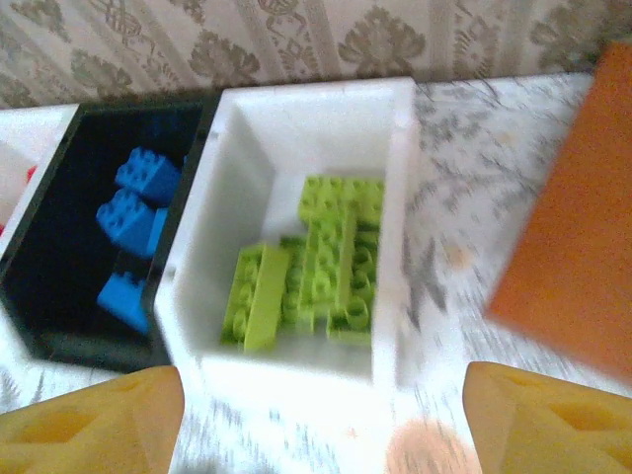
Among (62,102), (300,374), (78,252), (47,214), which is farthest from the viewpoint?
(62,102)

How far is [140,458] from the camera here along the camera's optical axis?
0.074 meters

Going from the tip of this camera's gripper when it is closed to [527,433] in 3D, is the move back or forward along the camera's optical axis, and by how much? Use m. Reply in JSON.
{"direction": "back", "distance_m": 0.026}

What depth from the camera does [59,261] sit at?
0.262 meters

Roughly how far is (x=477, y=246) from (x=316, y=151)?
12.5cm

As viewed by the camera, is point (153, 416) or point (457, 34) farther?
point (457, 34)

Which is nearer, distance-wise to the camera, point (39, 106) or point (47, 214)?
point (47, 214)

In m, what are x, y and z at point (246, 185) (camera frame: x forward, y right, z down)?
(0.260, -0.049, -0.035)

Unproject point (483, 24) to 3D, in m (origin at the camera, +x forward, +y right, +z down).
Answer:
(0.273, 0.118, -0.152)

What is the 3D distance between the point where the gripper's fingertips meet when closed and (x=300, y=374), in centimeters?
10.7

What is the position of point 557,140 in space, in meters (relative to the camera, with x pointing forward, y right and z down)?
(0.260, 0.163, -0.065)

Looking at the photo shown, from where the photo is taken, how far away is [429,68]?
0.315 metres

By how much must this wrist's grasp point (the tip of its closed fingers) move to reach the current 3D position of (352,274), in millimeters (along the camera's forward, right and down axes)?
(136, 18, -13)

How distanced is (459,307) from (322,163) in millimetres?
136

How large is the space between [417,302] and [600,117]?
16.5 cm

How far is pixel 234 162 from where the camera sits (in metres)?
0.243

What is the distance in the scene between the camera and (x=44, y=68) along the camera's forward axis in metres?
0.390

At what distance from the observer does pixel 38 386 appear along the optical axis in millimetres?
284

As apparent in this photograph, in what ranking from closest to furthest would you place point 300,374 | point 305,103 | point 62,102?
point 300,374
point 305,103
point 62,102

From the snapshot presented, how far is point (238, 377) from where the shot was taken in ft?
0.670

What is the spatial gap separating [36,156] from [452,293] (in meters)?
0.369

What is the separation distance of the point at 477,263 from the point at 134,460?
0.711 feet

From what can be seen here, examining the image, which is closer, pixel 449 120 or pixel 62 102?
pixel 449 120

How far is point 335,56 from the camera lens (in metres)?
0.320

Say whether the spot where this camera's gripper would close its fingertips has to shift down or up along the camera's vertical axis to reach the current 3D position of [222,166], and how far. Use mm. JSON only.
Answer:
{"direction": "up", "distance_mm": 78}

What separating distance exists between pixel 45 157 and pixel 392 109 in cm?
23.9

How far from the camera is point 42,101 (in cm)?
43.9
